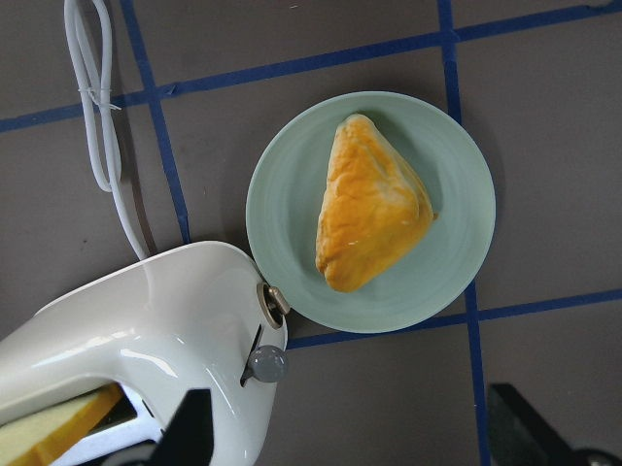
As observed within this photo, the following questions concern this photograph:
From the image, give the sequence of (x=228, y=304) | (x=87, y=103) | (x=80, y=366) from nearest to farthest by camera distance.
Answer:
(x=80, y=366) < (x=228, y=304) < (x=87, y=103)

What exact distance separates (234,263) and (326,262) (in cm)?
7.3

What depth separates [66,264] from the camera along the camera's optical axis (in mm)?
407

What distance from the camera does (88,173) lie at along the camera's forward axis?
384 mm

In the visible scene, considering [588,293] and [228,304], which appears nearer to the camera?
[228,304]

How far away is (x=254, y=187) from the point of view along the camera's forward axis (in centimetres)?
35.6

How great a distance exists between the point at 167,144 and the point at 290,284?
15.7 centimetres

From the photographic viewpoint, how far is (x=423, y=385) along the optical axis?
16.95 inches

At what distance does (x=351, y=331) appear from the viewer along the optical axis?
15.15 inches

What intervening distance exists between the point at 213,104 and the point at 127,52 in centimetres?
7.7

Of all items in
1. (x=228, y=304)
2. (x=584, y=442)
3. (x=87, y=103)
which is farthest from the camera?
(x=584, y=442)

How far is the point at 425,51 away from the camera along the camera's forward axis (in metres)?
0.349

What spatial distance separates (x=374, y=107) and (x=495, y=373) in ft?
0.900

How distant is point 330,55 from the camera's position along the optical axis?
0.352 meters

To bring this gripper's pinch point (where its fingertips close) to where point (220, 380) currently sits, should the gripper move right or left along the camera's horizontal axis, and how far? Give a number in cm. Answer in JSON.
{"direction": "left", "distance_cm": 6.6}

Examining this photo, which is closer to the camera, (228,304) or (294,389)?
(228,304)

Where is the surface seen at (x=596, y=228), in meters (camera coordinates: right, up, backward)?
(0.239, 0.001, -0.383)

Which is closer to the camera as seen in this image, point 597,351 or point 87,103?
point 87,103

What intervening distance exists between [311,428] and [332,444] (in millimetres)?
28

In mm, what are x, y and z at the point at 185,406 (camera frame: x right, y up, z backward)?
(-38, -51, -130)

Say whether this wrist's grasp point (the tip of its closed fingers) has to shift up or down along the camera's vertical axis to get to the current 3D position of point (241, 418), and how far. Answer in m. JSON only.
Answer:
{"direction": "down", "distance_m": 0.049}

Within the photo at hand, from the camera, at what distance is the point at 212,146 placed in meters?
0.375

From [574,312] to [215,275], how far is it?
32.0cm

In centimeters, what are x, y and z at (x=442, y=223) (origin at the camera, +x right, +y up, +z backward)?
(10.6, 0.5, -38.0)

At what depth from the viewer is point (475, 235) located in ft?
1.219

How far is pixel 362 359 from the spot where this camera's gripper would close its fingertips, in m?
0.275

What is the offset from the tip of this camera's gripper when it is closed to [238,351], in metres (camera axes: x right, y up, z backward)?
(-0.059, -0.015, -0.116)
